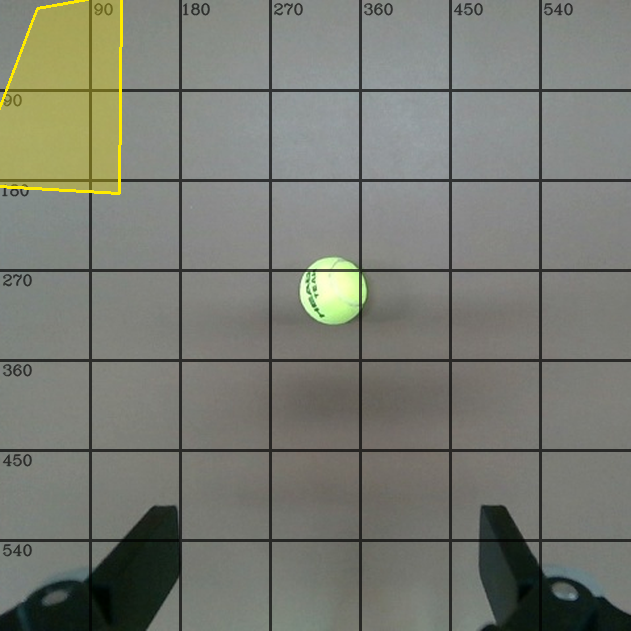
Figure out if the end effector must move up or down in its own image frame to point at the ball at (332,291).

up

